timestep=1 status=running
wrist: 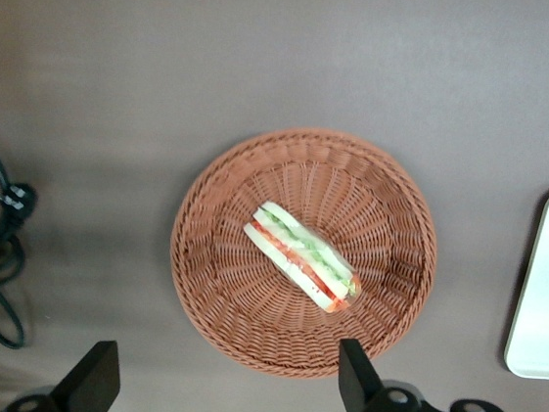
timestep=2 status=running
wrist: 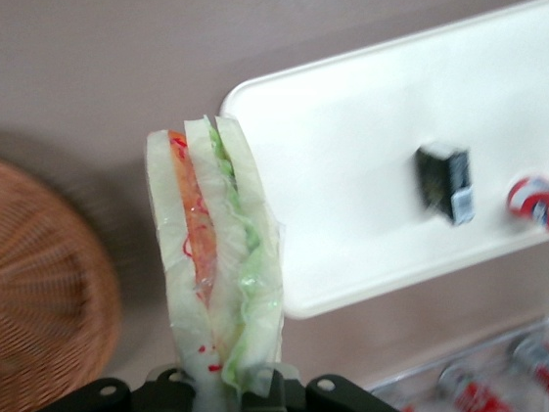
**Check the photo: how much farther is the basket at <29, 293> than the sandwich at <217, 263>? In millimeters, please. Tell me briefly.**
It's 262 millimetres deeper.

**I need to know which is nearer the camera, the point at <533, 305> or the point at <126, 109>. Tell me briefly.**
That would be the point at <126, 109>.

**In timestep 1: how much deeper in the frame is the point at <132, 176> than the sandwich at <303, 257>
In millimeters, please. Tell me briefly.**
Estimated 78 millimetres.

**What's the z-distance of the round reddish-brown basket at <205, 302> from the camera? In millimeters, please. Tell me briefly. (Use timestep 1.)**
I'd say 450 millimetres.

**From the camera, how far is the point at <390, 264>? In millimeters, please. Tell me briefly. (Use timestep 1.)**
About 464 millimetres from the camera.

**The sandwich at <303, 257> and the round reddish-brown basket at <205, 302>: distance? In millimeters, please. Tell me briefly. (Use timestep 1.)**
My estimate is 147 millimetres.

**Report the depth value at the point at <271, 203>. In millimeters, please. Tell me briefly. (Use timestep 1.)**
It's about 430 millimetres away.

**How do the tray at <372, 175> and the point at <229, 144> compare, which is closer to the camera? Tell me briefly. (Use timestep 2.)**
The point at <229, 144>, it seems.

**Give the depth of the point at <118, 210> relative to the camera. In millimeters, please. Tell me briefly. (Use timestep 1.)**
467 millimetres.

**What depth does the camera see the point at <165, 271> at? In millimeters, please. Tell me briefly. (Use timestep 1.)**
It's roughly 485 millimetres from the lens.

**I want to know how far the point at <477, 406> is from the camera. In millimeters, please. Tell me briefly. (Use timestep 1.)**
Roughly 95 millimetres.

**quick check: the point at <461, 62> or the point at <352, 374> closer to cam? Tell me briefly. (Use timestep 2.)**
It's the point at <461, 62>.

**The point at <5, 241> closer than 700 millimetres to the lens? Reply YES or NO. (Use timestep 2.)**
YES

